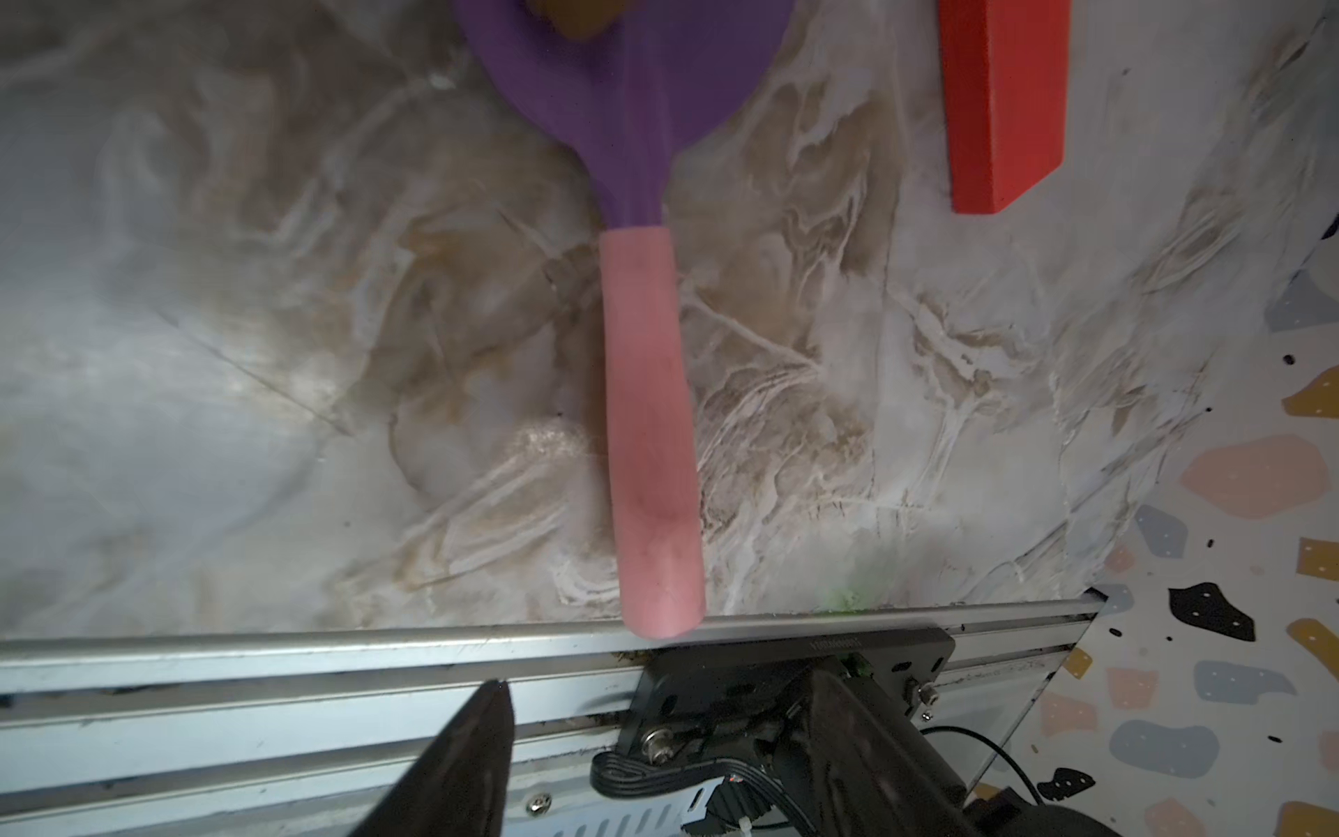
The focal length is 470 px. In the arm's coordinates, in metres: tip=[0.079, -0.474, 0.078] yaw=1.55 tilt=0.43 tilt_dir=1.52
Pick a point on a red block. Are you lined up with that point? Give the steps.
Red block: pixel (1001, 39)
Where the gripper would land: (579, 523)
Offset right in the picture ≈ 0.118 m
Offset up in the picture ≈ 0.117 m
Picture right, in the arm's axes = (cos(yaw), sin(yaw)) = (cos(1.55), sin(1.55)) = (0.021, 1.000)
Picture up, in the arm's axes = (-sin(yaw), cos(yaw)) = (-1.000, 0.021)
Move = offset right · picture right + offset up · picture up = 0.118 · (0.021, 1.000) + 0.117 · (-1.000, 0.021) = (-0.115, 0.120) m
New position = tip + move = (0.079, -0.474) + (-0.115, 0.120) = (-0.036, -0.354) m
Distance to move = √((-0.115)² + 0.120²) = 0.166 m
Lined up (within 0.02 m)? 0.166 ≥ 0.02, so no
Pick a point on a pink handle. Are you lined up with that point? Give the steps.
Pink handle: pixel (653, 455)
Where the gripper would land: (579, 523)
Offset right in the picture ≈ 0.015 m
Offset up in the picture ≈ 0.030 m
Picture right, in the arm's axes = (cos(yaw), sin(yaw)) = (cos(1.55), sin(1.55)) = (0.021, 1.000)
Picture up, in the arm's axes = (-sin(yaw), cos(yaw)) = (-1.000, 0.021)
Move = offset right · picture right + offset up · picture up = 0.015 · (0.021, 1.000) + 0.030 · (-1.000, 0.021) = (-0.030, 0.016) m
New position = tip + move = (0.079, -0.474) + (-0.030, 0.016) = (0.049, -0.458) m
Distance to move = √((-0.030)² + 0.016²) = 0.034 m
Lined up (within 0.02 m)? 0.034 ≥ 0.02, so no
